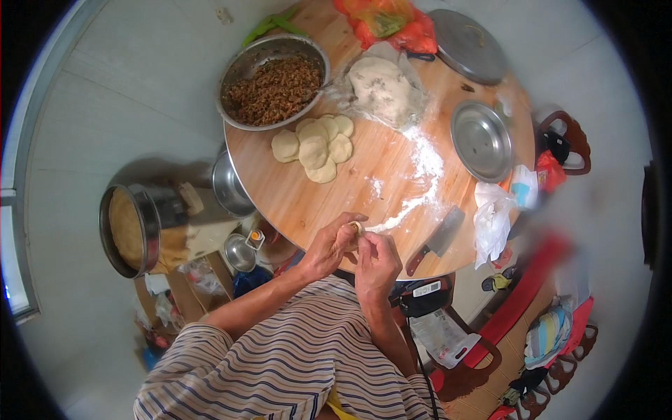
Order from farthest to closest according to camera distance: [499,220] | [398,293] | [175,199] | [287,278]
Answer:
1. [398,293]
2. [175,199]
3. [499,220]
4. [287,278]

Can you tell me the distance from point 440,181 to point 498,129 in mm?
348

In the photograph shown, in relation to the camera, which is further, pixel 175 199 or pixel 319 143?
pixel 175 199

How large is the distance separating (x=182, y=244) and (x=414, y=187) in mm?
931

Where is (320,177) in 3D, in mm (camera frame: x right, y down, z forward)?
(-24, -113, 657)

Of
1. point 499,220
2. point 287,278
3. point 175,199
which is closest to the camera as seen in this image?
point 287,278

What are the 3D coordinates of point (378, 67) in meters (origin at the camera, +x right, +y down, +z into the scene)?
(0.158, -0.466, 0.556)

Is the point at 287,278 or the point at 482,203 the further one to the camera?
the point at 482,203

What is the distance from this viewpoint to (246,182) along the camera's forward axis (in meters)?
0.685

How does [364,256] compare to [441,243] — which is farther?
[441,243]

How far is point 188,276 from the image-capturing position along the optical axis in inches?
49.53

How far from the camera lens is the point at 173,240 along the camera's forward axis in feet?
2.320

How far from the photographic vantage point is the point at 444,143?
2.093 feet

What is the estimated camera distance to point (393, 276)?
329mm

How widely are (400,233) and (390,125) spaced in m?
0.348

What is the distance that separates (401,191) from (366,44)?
0.574 meters

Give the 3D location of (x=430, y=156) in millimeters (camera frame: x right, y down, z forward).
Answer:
(339, -194, 643)

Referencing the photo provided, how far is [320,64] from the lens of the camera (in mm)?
579

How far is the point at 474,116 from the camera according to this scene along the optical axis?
581 millimetres

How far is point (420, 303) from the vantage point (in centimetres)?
96.9

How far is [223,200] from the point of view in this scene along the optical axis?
1100 mm

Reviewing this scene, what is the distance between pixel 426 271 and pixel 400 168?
1.170ft

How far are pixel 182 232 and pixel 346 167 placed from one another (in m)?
0.713
